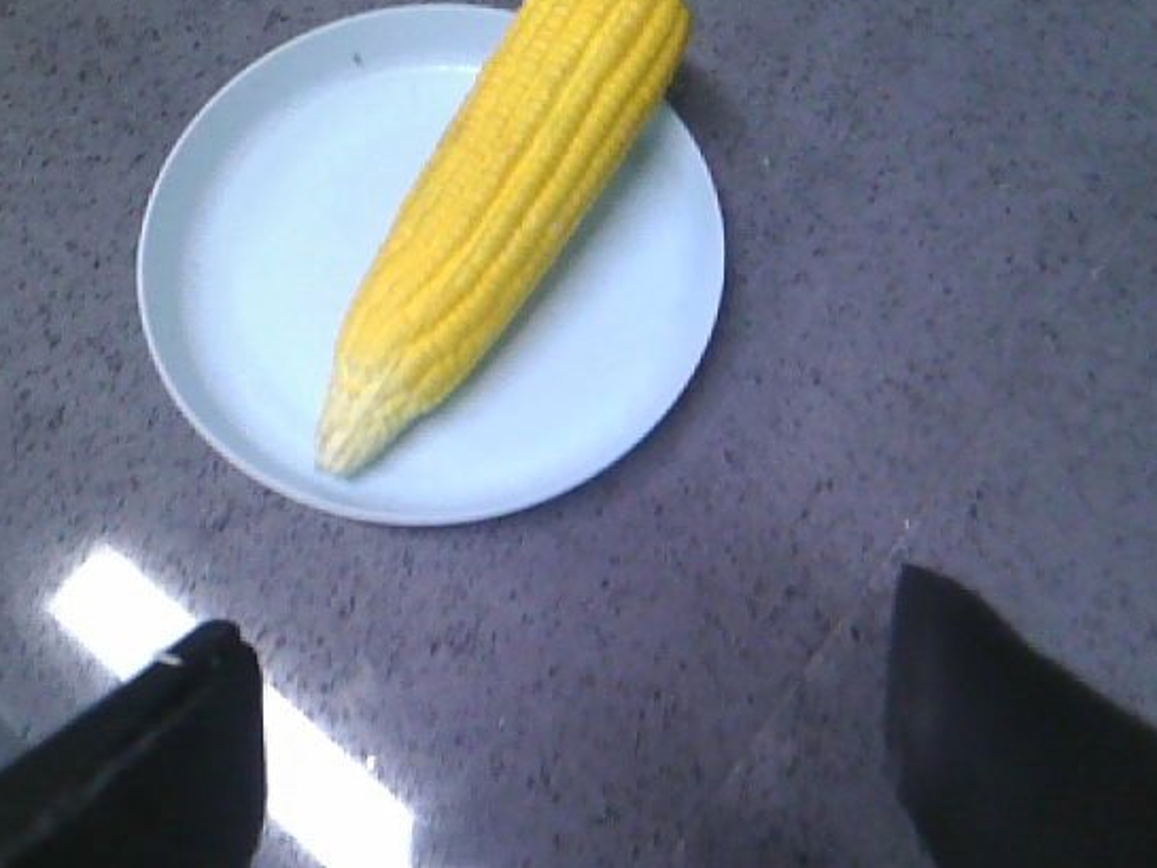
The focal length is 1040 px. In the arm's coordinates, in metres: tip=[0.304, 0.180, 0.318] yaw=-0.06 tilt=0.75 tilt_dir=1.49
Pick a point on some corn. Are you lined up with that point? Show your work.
Corn: pixel (553, 117)
Spot straight below the gripper: (579, 775)
Offset right in the image: about -0.003 m
Offset up in the image: about 0.178 m
Image right, in the arm's axes = (cos(yaw), sin(yaw)) = (cos(-0.06), sin(-0.06)) = (0.998, -0.060)
Image up, in the arm's axes = (-sin(yaw), cos(yaw)) = (0.060, 0.998)
Move = offset right * image right + offset up * image up = -0.003 * (0.998, -0.060) + 0.178 * (0.060, 0.998) = (0.008, 0.178) m
Goal = tip + move = (0.304, 0.180) + (0.008, 0.178) = (0.312, 0.358) m
Distance to move = sqrt(0.008^2 + 0.178^2) = 0.178 m
Lined up (within 0.02 m)? 0.178 >= 0.02, so no
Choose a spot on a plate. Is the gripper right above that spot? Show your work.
Plate: pixel (283, 183)
Spot straight below the gripper: (579, 775)
Offset right in the image: about -0.096 m
Offset up in the image: about 0.192 m
Image right, in the arm's axes = (cos(yaw), sin(yaw)) = (cos(-0.06), sin(-0.06)) = (0.998, -0.060)
Image up, in the arm's axes = (-sin(yaw), cos(yaw)) = (0.060, 0.998)
Move = offset right * image right + offset up * image up = -0.096 * (0.998, -0.060) + 0.192 * (0.060, 0.998) = (-0.084, 0.197) m
Goal = tip + move = (0.304, 0.180) + (-0.084, 0.197) = (0.220, 0.377) m
Distance to move = sqrt((-0.084)^2 + 0.197^2) = 0.214 m
Lined up (within 0.02 m)? 0.214 >= 0.02, so no
